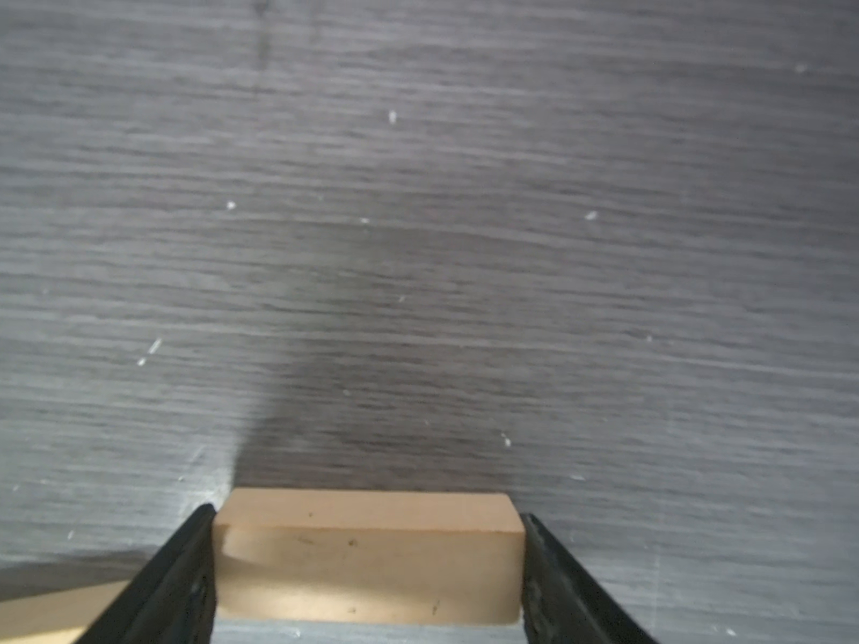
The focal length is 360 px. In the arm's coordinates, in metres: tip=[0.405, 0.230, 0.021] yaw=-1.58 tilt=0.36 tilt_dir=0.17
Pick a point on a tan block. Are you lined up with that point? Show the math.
Tan block: pixel (367, 575)
Spot straight below the gripper: (383, 529)
Offset right in the image ≈ -0.003 m
Offset up in the image ≈ -0.002 m
Image right, in the arm's axes = (cos(yaw), sin(yaw)) = (cos(-1.58), sin(-1.58)) = (-0.009, -1.000)
Image up, in the arm's axes = (-sin(yaw), cos(yaw)) = (1.000, -0.009)
Move = offset right × image right + offset up × image up = -0.003 × (-0.009, -1.000) + (-0.002) × (1.000, -0.009) = (-0.002, 0.003) m
Target = tip + move = (0.405, 0.230) + (-0.002, 0.003) = (0.403, 0.233) m
Length of the move = √((-0.002)² + 0.003²) = 0.004 m
Lined up (within 0.02 m)? 0.004 < 0.02, so yes
